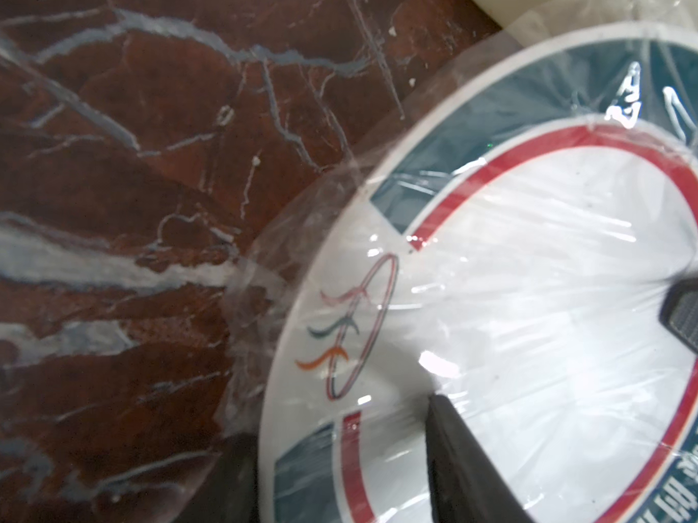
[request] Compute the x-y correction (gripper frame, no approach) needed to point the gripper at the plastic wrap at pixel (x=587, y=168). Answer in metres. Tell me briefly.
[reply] The gripper should go 0.063 metres right and 0.058 metres up.
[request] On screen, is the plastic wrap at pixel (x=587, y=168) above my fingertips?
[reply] Yes.
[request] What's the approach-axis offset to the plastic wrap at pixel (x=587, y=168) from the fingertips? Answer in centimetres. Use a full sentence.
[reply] To be level with the plastic wrap at pixel (x=587, y=168), the gripper must still advance 2.6 centimetres.
